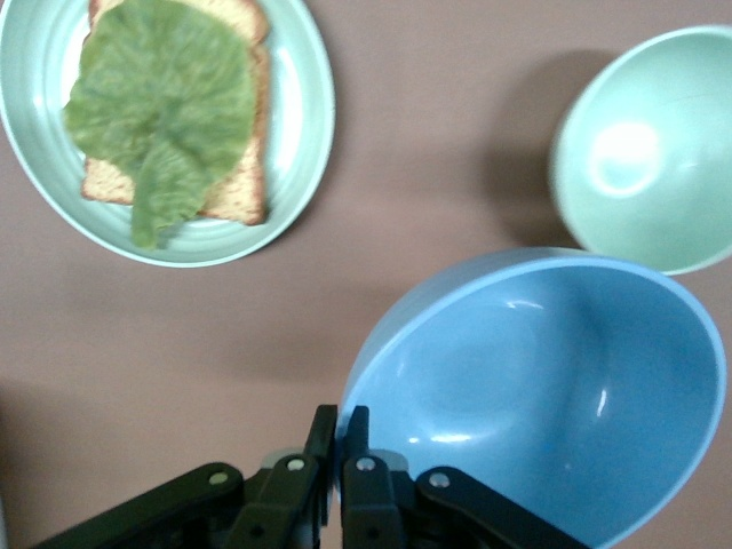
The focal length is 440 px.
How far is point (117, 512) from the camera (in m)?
0.096
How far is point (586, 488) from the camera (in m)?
0.179
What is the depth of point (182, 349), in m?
0.340
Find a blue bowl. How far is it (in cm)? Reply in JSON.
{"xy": [561, 374], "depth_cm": 18.9}
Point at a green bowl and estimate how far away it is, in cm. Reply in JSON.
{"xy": [642, 162], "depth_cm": 29.1}
